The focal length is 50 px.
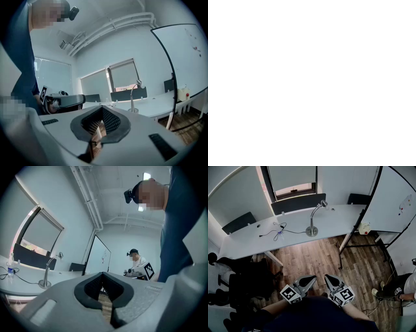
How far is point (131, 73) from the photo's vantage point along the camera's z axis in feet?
3.98

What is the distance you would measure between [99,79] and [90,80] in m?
0.39

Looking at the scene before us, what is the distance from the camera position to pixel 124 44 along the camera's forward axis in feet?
3.64

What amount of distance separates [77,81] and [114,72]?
5.100 feet

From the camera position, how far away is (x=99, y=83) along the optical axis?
5.328 feet

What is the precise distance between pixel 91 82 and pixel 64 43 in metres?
1.93

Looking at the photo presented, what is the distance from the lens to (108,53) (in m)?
1.33

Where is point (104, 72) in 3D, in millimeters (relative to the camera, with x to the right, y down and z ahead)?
(16, -336, 1535)

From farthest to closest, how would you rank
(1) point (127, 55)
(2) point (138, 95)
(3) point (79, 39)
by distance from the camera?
(3) point (79, 39)
(1) point (127, 55)
(2) point (138, 95)

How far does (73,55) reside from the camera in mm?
1776

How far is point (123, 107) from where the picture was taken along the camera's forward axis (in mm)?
786

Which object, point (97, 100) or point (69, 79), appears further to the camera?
point (69, 79)

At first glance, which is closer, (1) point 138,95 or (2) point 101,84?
(1) point 138,95

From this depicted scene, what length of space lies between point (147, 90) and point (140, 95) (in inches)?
8.25

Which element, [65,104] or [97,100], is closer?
[65,104]

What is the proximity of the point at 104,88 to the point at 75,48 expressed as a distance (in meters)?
1.88

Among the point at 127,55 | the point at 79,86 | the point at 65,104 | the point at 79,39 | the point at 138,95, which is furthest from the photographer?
the point at 79,86

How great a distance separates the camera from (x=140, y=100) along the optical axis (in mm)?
838

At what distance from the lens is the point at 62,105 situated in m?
0.10

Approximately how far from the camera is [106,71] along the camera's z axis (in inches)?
60.79

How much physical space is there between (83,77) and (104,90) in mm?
1061

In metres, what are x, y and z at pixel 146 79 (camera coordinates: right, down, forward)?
(0.935, -0.086, 0.895)

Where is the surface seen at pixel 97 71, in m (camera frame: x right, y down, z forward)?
(-0.204, -0.402, 1.626)
